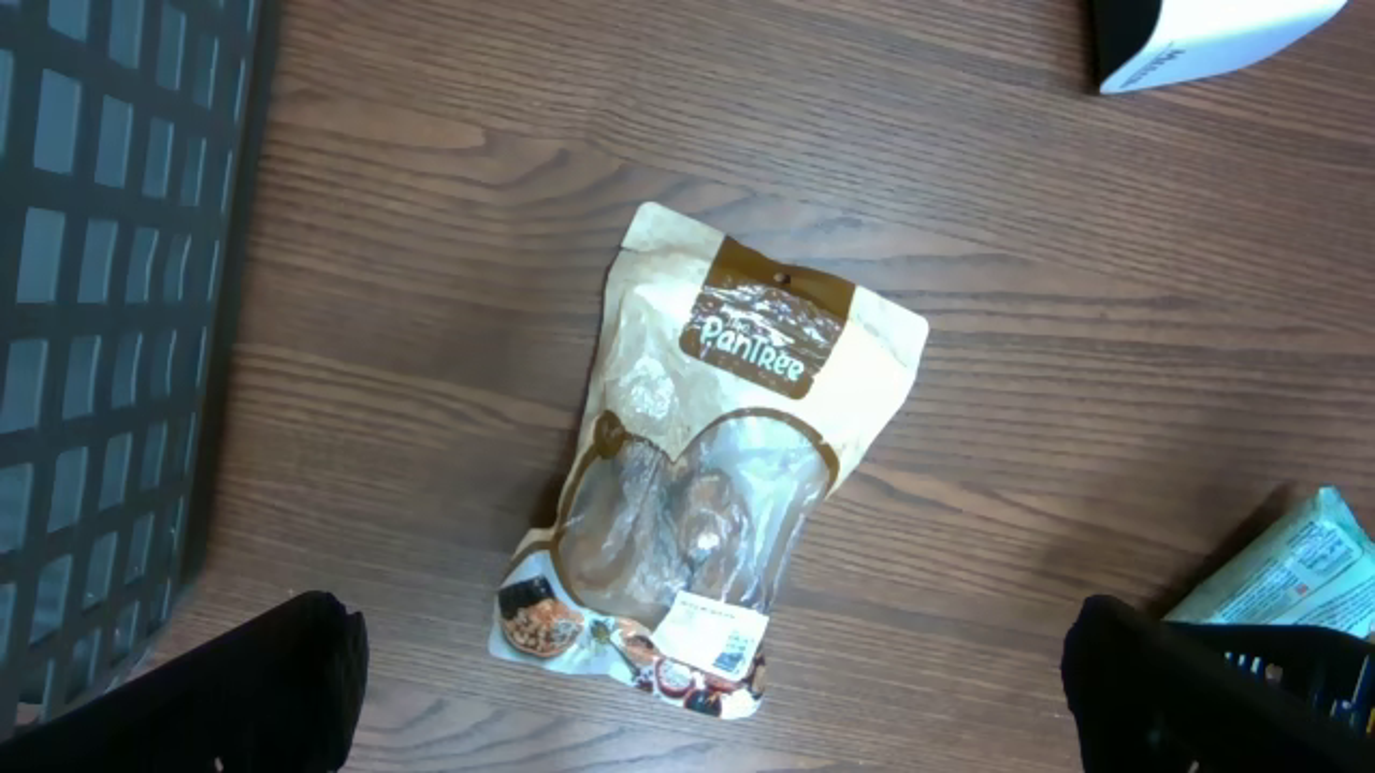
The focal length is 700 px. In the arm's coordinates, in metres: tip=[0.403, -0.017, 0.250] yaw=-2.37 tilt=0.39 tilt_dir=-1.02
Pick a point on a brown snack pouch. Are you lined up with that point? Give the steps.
Brown snack pouch: pixel (757, 355)
Where the gripper would land: (643, 421)
Gap right in the picture ~ 0.054 m
Gap up in the picture ~ 0.031 m
Picture right, in the arm's axes = (cos(yaw), sin(yaw)) = (cos(-2.37), sin(-2.37)) = (-0.717, -0.697)
Picture up, in the arm's axes = (-sin(yaw), cos(yaw)) = (0.697, -0.717)
Move = gap right * picture right + gap up * picture up = 0.054 * (-0.717, -0.697) + 0.031 * (0.697, -0.717) = (-0.017, -0.060) m
New position = tip + move = (0.403, -0.017) + (-0.017, -0.060) = (0.386, -0.077) m
Length of the move = sqrt((-0.017)**2 + (-0.060)**2) = 0.062 m
Lined up (within 0.02 m)? 0.062 >= 0.02, so no
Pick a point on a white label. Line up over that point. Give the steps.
White label: pixel (710, 634)
Where the gripper would land: (643, 421)
Gap right in the picture ~ 0.032 m
Gap up in the picture ~ -0.100 m
Picture right, in the arm's axes = (cos(yaw), sin(yaw)) = (cos(-2.37), sin(-2.37)) = (-0.717, -0.697)
Picture up, in the arm's axes = (-sin(yaw), cos(yaw)) = (0.697, -0.717)
Move = gap right * picture right + gap up * picture up = 0.032 * (-0.717, -0.697) + (-0.100) * (0.697, -0.717) = (-0.093, 0.049) m
New position = tip + move = (0.403, -0.017) + (-0.093, 0.049) = (0.310, 0.032) m
Length of the move = sqrt((-0.093)**2 + 0.049**2) = 0.105 m
Lined up before moving (within 0.02 m)? 0.105 >= 0.02, so no
